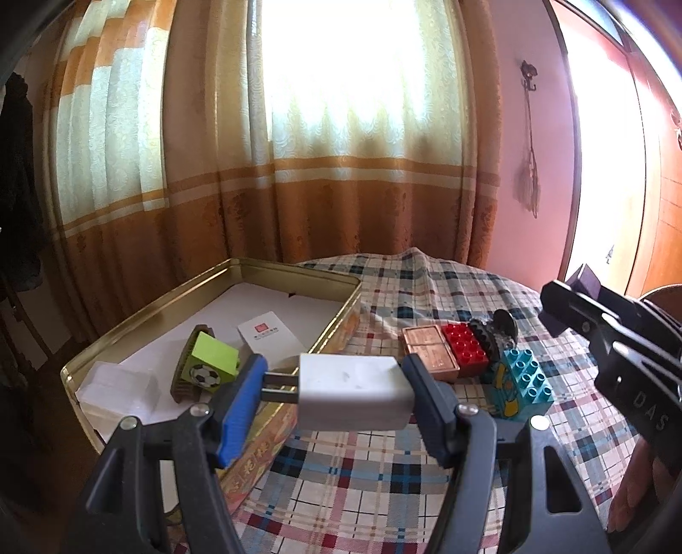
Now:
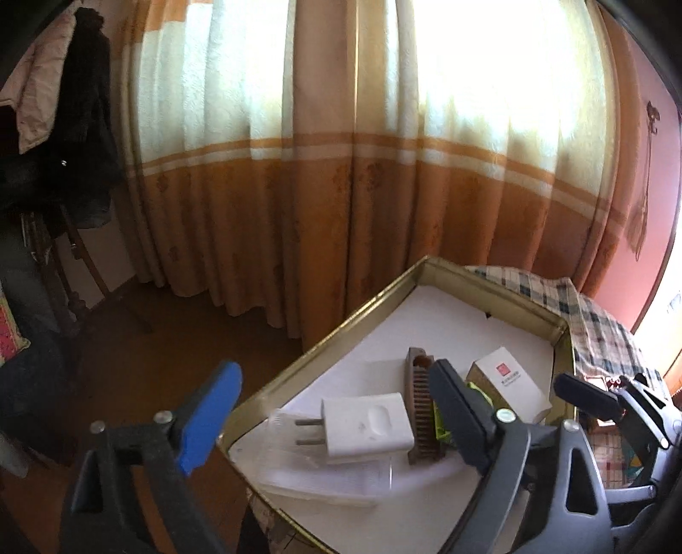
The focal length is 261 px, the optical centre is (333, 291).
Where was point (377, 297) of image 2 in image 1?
[174, 293]
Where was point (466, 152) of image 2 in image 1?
[314, 164]
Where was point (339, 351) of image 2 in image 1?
[148, 333]
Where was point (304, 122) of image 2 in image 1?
[173, 172]
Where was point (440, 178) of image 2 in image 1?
[293, 193]
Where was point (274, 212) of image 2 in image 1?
[168, 255]
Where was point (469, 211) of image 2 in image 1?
[328, 216]
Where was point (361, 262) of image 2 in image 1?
hidden
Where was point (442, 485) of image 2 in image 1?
hidden
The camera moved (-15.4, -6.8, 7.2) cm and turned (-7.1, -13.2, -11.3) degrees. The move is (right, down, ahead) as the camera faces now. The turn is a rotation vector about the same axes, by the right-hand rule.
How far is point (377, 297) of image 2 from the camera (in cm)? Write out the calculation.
In image 1: (174, 293)
Lens distortion: too large to triangulate
Estimated depth ≈ 22.6 cm
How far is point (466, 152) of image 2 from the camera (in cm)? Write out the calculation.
In image 1: (314, 164)
Lens distortion: too large to triangulate
Estimated depth ≈ 50.9 cm
